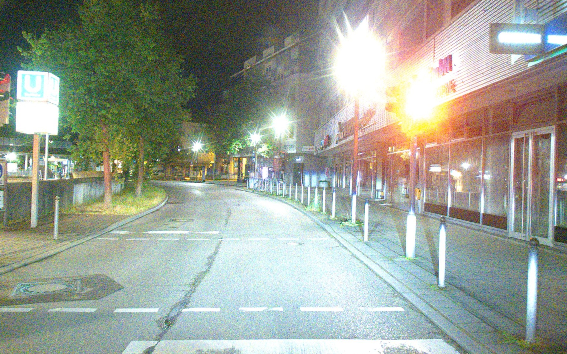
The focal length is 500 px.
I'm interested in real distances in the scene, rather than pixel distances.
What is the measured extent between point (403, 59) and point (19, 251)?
14.3 m

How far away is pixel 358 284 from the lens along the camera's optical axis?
712cm

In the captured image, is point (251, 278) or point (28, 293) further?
point (251, 278)

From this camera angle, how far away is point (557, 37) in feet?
25.7

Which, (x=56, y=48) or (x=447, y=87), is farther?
(x=56, y=48)

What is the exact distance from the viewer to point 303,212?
1961 centimetres

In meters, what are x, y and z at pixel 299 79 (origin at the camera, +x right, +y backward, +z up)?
(1.64, -50.66, 9.33)

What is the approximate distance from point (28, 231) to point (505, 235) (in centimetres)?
1166

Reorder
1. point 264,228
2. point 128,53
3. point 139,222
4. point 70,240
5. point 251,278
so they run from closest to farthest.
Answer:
point 251,278
point 70,240
point 264,228
point 139,222
point 128,53

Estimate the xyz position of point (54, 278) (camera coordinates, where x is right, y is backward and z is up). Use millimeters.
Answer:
(-3325, -7338, -1402)

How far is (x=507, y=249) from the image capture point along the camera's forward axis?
10018mm

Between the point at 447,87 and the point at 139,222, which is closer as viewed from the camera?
the point at 447,87

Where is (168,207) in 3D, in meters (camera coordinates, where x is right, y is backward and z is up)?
(-5.13, -22.58, -1.28)

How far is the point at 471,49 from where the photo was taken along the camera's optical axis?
37.7ft

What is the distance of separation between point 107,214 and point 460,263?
12.0 m

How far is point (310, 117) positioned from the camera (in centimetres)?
5126

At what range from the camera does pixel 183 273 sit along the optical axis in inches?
306

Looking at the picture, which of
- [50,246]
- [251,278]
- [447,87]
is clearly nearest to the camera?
[251,278]

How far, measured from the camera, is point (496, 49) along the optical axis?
8105 mm

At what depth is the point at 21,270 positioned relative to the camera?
25.9ft

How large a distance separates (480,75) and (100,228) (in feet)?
33.0

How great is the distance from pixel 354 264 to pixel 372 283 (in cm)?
157

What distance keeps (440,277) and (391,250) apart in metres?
2.46
